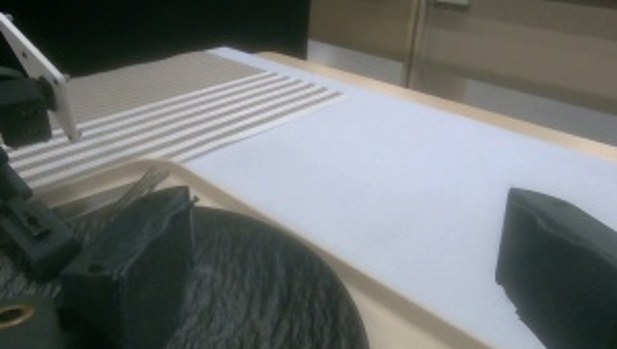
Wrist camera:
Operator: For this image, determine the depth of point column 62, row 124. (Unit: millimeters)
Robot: 308 mm
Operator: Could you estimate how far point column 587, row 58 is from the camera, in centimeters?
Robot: 107 cm
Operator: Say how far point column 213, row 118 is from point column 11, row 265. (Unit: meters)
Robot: 0.26 m
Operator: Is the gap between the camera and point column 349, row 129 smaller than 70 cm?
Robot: yes
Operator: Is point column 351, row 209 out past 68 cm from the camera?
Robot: no
